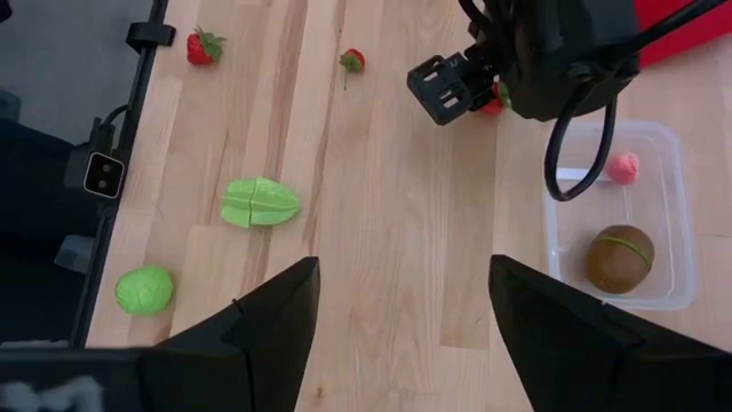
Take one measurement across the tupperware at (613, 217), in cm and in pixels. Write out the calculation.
True span: about 12.8 cm
Edges: (543, 223), (690, 212)
Span in the image = sqrt((690 - 543)^2 + (223 - 212)^2) = 147 px
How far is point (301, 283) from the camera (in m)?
0.085
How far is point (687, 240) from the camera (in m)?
0.321
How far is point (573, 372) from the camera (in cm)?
6.8
